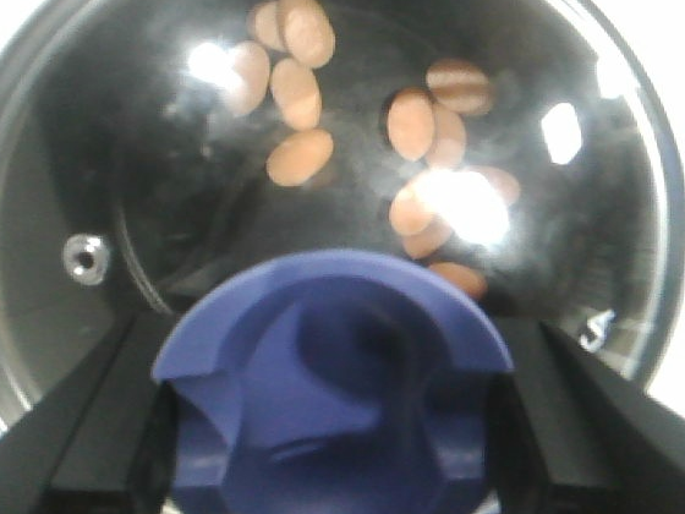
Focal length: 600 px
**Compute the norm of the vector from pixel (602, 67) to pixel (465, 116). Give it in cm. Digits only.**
6.1

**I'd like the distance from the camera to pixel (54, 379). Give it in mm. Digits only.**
160

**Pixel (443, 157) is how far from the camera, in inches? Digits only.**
8.8

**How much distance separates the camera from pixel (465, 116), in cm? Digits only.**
21.7

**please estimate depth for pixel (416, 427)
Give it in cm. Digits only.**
10.1

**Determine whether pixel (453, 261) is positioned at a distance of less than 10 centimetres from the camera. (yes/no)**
no

